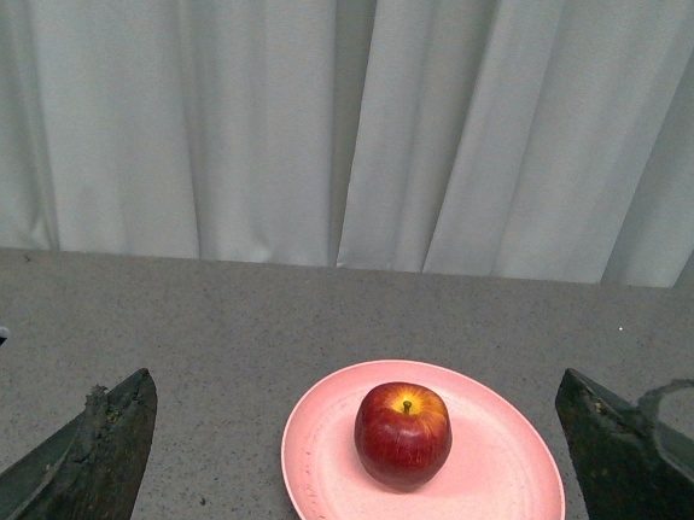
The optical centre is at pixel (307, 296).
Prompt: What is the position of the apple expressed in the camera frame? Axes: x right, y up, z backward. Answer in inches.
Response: [2.8, -4.0, -14.0]

